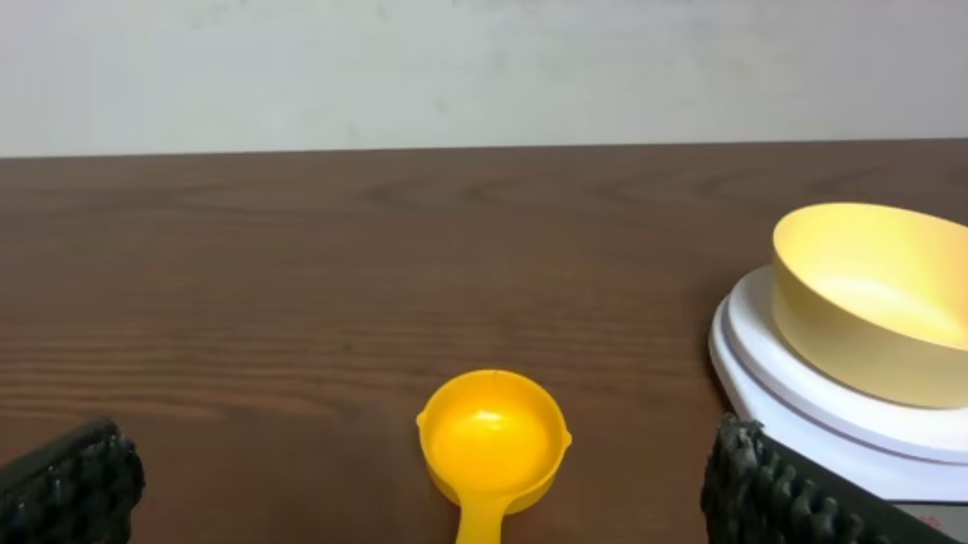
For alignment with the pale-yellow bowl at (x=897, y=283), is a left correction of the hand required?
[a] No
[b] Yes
a
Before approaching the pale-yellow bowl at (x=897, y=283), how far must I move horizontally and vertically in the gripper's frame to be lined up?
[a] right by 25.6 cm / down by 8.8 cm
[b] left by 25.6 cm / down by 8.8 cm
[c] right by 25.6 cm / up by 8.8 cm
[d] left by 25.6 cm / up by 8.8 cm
a
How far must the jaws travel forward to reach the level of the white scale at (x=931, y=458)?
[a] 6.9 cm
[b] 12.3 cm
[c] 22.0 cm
b
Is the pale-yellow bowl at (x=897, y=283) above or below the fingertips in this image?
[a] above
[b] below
a
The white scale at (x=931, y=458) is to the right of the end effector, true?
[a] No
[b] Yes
b
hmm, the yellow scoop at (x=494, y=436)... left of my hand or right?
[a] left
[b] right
b
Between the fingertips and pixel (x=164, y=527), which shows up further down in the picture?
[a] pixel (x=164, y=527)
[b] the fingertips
a
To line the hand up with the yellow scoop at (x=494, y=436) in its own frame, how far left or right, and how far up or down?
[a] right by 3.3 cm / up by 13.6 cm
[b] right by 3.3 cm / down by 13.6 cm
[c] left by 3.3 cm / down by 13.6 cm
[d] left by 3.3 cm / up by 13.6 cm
b
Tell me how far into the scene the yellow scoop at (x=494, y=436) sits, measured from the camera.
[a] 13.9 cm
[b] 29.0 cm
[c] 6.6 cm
b
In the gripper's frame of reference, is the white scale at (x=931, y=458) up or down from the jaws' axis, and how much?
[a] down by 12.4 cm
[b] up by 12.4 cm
a
